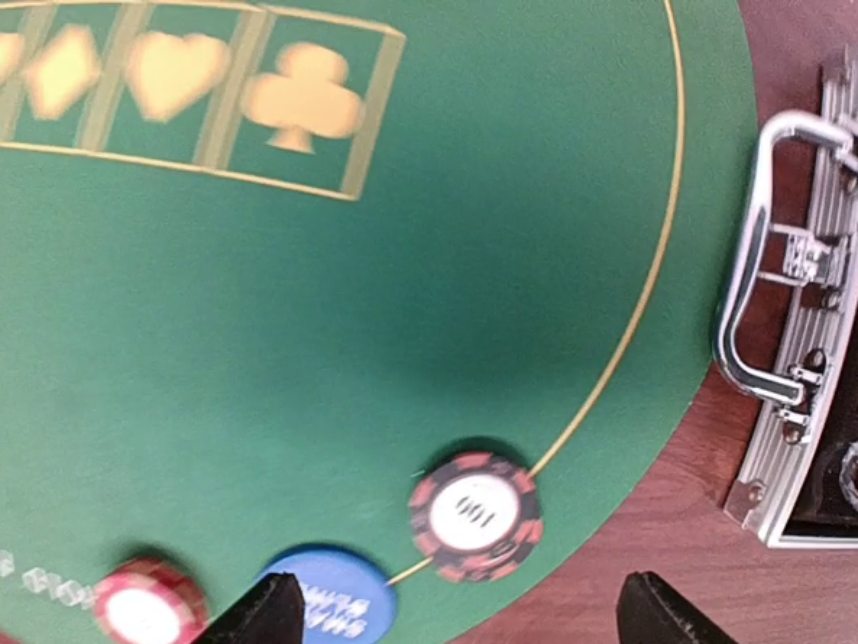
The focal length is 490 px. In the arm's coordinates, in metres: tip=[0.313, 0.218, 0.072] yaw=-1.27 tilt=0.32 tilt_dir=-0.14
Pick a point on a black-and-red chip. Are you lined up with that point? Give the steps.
Black-and-red chip: pixel (475, 513)
Spot straight below the gripper: (435, 498)
Gap right in the image: about 0.013 m
Gap up in the image: about -0.006 m
Image right, in the arm's axes = (cos(yaw), sin(yaw)) = (cos(-1.27), sin(-1.27)) = (0.296, -0.955)
Image up, in the arm's axes = (-sin(yaw), cos(yaw)) = (0.955, 0.296)
Move = gap right * image right + gap up * image up = 0.013 * (0.296, -0.955) + (-0.006) * (0.955, 0.296) = (-0.002, -0.014) m
Goal = tip + move = (0.313, 0.218) + (-0.002, -0.014) = (0.311, 0.204) m
Length of the move = sqrt((-0.002)^2 + (-0.014)^2) = 0.014 m
Lined up (within 0.02 m)? 0.014 < 0.02, so yes
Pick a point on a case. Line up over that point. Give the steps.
Case: pixel (792, 375)
Spot straight below the gripper: (435, 498)
Gap right in the image: about 0.124 m
Gap up in the image: about 0.034 m
Image right, in the arm's axes = (cos(yaw), sin(yaw)) = (cos(-1.27), sin(-1.27)) = (0.296, -0.955)
Image up, in the arm's axes = (-sin(yaw), cos(yaw)) = (0.955, 0.296)
Move = gap right * image right + gap up * image up = 0.124 * (0.296, -0.955) + 0.034 * (0.955, 0.296) = (0.069, -0.108) m
Goal = tip + move = (0.313, 0.218) + (0.069, -0.108) = (0.382, 0.110) m
Length of the move = sqrt(0.069^2 + (-0.108)^2) = 0.128 m
Lined up before the move (within 0.02 m)? 0.128 >= 0.02, so no
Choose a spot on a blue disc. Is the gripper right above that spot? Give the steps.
Blue disc: pixel (327, 608)
Spot straight below the gripper: (435, 498)
Gap right in the image: about -0.038 m
Gap up in the image: about -0.043 m
Image right, in the arm's axes = (cos(yaw), sin(yaw)) = (cos(-1.27), sin(-1.27)) = (0.296, -0.955)
Image up, in the arm's axes = (-sin(yaw), cos(yaw)) = (0.955, 0.296)
Move = gap right * image right + gap up * image up = -0.038 * (0.296, -0.955) + (-0.043) * (0.955, 0.296) = (-0.052, 0.024) m
Goal = tip + move = (0.313, 0.218) + (-0.052, 0.024) = (0.261, 0.242) m
Length of the move = sqrt((-0.052)^2 + 0.024^2) = 0.057 m
Lined up (within 0.02 m)? 0.057 >= 0.02, so no
